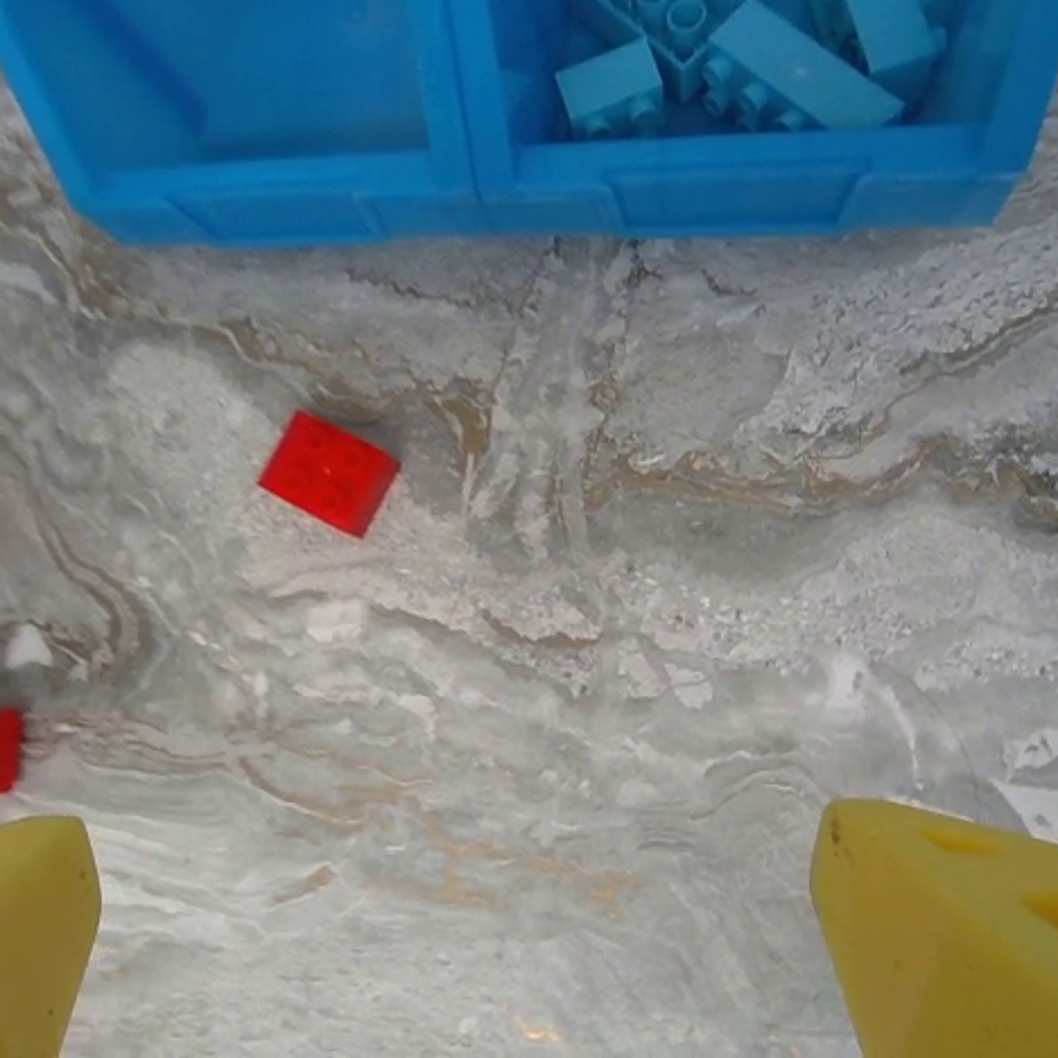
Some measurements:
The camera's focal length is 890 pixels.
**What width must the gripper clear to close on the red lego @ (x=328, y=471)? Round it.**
Just about 4 centimeters.

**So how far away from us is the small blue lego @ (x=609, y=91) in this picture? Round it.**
Its depth is about 29 centimeters.

